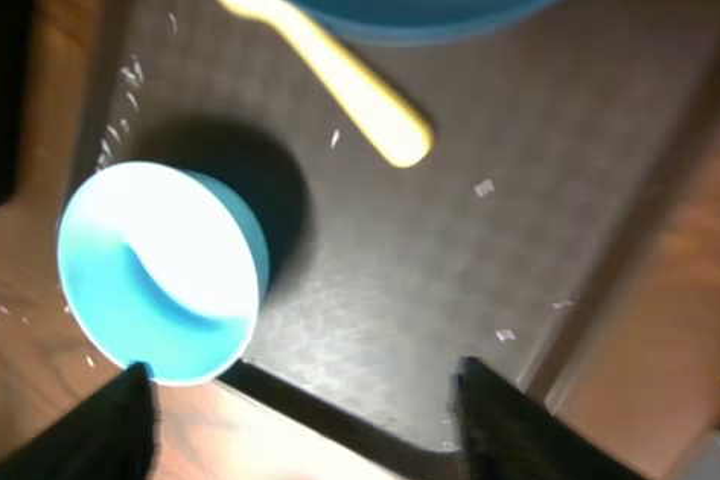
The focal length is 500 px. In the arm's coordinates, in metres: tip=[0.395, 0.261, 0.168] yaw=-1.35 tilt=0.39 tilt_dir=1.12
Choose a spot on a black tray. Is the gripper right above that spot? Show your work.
Black tray: pixel (433, 272)
Going straight down, the gripper lands at: (400, 231)
Offset right in the image ~ 0.018 m
Offset up in the image ~ -0.020 m
Image right, in the arm's axes = (cos(yaw), sin(yaw)) = (cos(-1.35), sin(-1.35)) = (0.219, -0.976)
Image up, in the arm's axes = (-sin(yaw), cos(yaw)) = (0.976, 0.219)
Move = offset right * image right + offset up * image up = 0.018 * (0.219, -0.976) + (-0.020) * (0.976, 0.219) = (-0.016, -0.022) m
Target = tip + move = (0.395, 0.261) + (-0.016, -0.022) = (0.379, 0.239) m
Distance to move = sqrt((-0.016)**2 + (-0.022)**2) = 0.027 m
Lined up (within 0.02 m)? 0.027 >= 0.02, so no
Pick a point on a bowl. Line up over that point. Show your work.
Bowl: pixel (163, 253)
Going straight down, the gripper lands at: (400, 231)
Offset right in the image ~ -0.143 m
Offset up in the image ~ -0.024 m
Image right, in the arm's axes = (cos(yaw), sin(yaw)) = (cos(-1.35), sin(-1.35)) = (0.219, -0.976)
Image up, in the arm's axes = (-sin(yaw), cos(yaw)) = (0.976, 0.219)
Move = offset right * image right + offset up * image up = -0.143 * (0.219, -0.976) + (-0.024) * (0.976, 0.219) = (-0.055, 0.134) m
Target = tip + move = (0.395, 0.261) + (-0.055, 0.134) = (0.340, 0.395) m
Distance to move = sqrt((-0.055)**2 + 0.134**2) = 0.145 m
Lined up already (within 0.02 m)? 0.145 >= 0.02, so no
